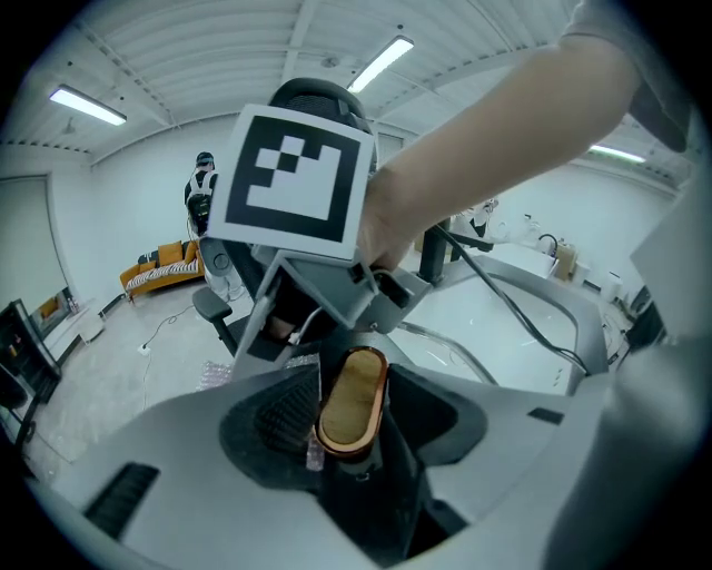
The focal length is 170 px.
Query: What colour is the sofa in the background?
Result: The sofa is orange-yellow.
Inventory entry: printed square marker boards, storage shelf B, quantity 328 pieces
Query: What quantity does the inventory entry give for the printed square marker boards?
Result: 328 pieces
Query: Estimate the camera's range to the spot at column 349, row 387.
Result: 7.4 cm
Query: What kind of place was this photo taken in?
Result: It was taken in a bright indoor room with pale walls and long ceiling lights.
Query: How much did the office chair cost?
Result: The photo can't show its price.
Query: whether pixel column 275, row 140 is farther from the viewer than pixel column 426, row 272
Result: no
